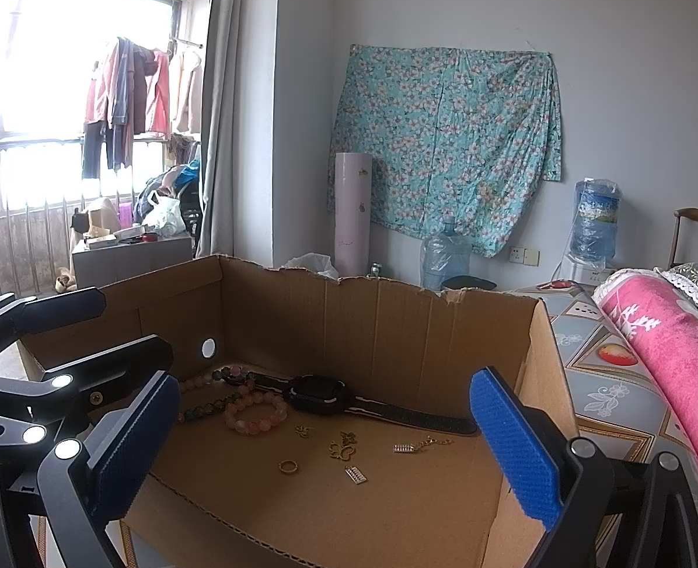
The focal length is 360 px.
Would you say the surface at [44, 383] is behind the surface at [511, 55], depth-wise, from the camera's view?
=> no
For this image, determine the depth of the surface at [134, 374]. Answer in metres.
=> Close to 0.10 metres.
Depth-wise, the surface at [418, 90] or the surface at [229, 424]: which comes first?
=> The surface at [229, 424] is nearer the lens.
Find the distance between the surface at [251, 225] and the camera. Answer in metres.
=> It's 1.95 metres away.
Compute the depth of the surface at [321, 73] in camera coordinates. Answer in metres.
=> Somewhere near 2.28 metres.
